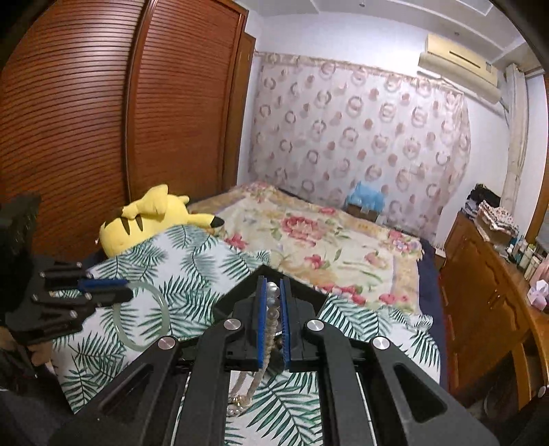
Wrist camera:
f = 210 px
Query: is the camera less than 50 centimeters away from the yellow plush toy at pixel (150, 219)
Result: No
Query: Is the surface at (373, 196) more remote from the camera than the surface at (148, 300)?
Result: Yes
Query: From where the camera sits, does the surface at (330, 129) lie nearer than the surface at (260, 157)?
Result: Yes
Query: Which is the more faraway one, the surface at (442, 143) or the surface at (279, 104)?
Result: the surface at (279, 104)
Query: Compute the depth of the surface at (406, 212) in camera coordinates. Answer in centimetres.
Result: The camera is 177 centimeters from the surface at (406, 212).
